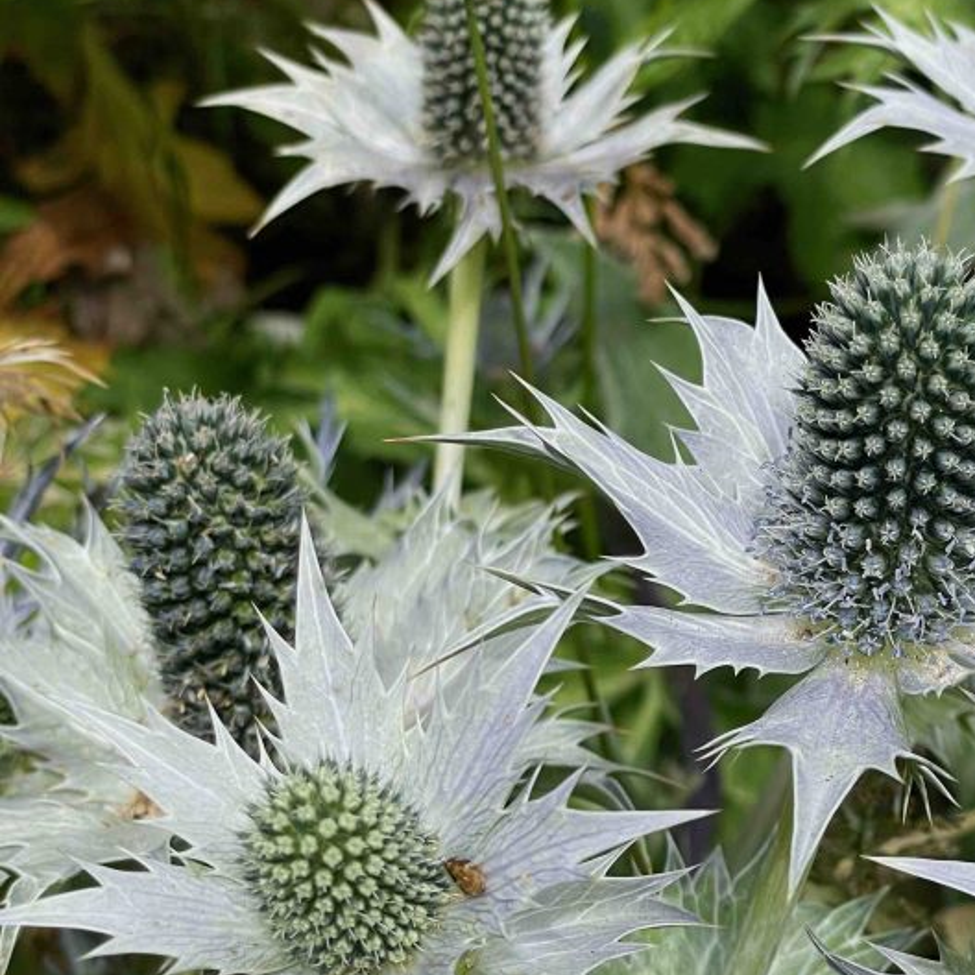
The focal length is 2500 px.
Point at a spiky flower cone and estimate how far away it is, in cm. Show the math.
Position in the image: (900, 453)
Edges: (870, 654), (927, 246)
Apparent size = sqrt((927 - 870)^2 + (654 - 246)^2) = 412 px
Real size: about 4.0 cm
Depth = focal length * real size / apparent size = 2500 * 4.0 / 412 = 24.3 cm
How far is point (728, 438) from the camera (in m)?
0.260
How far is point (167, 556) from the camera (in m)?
0.254
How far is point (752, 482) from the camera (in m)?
0.260
